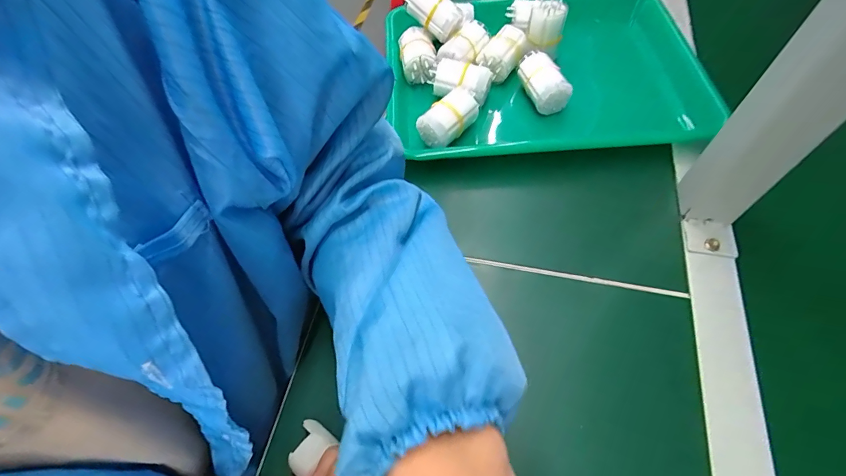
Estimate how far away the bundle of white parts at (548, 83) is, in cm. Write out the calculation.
Opposite edges: (527, 54), (560, 111)
Physical size ~ 7.0 cm
Size in pixels = sqrt((560 - 527)**2 + (111 - 54)**2) = 66 px
Focal length ~ 410 px
Distance = focal length * physical size / size in pixels = 410 * 7.0 / 66 = 43.5 cm
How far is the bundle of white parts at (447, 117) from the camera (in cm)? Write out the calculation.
Opposite edges: (423, 141), (473, 94)
Physical size ~ 6.9 cm
Size in pixels = sqrt((473 - 423)**2 + (141 - 94)**2) = 69 px
Distance = focal length * physical size / size in pixels = 410 * 6.9 / 69 = 41.0 cm
